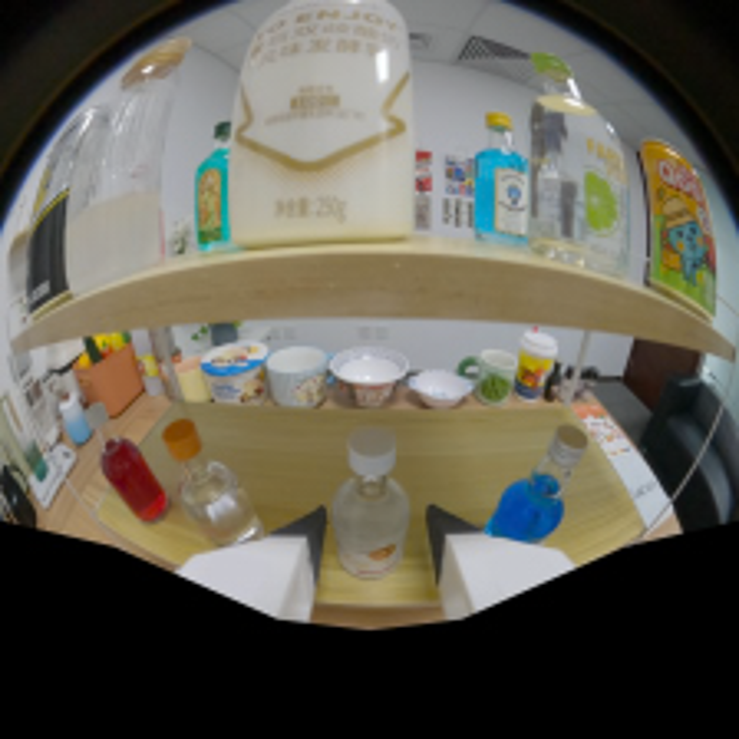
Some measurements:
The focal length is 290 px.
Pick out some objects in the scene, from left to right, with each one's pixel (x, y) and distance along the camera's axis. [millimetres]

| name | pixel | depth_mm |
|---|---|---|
| clear glass bottle | [212, 176] | 131 |
| clear glass bottle | [216, 499] | 117 |
| white patterned cup | [295, 374] | 494 |
| clear glass bottle | [371, 513] | 113 |
| white bowl | [371, 374] | 577 |
| white bowl | [437, 387] | 591 |
| green and white mug | [493, 371] | 530 |
| blue liquid bottle | [499, 169] | 123 |
| clear glass bottle | [529, 509] | 114 |
| white yogurt bottle | [539, 351] | 507 |

